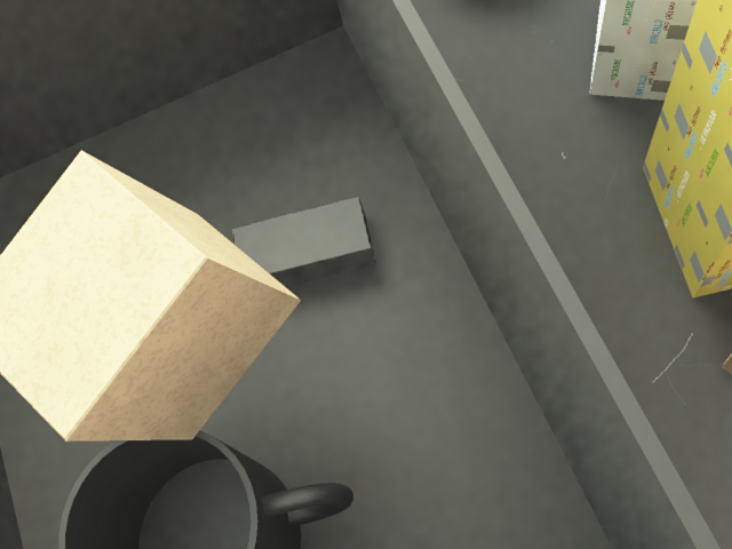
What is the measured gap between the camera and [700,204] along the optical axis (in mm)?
406

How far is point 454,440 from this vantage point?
1.449 feet

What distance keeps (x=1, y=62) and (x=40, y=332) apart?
0.237 m

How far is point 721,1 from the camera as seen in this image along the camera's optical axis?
32.8cm

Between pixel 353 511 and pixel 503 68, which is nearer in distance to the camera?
pixel 353 511

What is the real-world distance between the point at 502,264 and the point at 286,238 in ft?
0.500

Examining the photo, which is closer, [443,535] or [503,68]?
[443,535]

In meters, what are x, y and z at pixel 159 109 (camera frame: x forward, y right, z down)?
(0.548, -0.136, -0.109)

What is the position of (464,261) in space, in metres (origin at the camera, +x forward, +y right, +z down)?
(0.477, 0.057, -0.008)

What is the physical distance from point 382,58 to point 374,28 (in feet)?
0.075

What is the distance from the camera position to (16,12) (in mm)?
440

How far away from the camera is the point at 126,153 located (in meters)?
0.540

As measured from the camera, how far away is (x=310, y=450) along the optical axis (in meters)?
0.451

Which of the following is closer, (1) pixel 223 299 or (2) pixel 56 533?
(1) pixel 223 299

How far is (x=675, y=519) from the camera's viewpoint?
26.4 centimetres

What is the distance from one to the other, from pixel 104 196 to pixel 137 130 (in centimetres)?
26.1

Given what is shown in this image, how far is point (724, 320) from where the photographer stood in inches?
17.58
